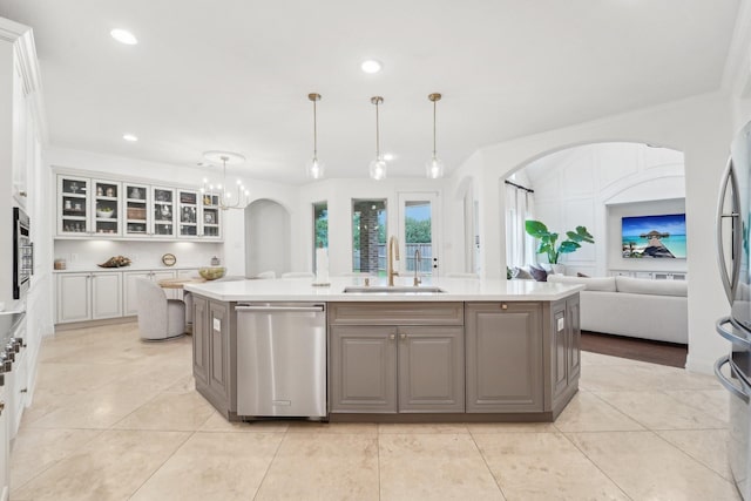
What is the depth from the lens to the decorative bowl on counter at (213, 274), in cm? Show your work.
Edge pixels: (198, 273), (225, 273)
Physical span across the view ≈ 37.7 cm
Apparent span = 225 - 198 = 27 px
Focal length ≈ 350 px
Depth = focal length * physical span / apparent span = 350 * 37.7 / 27 = 488.7 cm
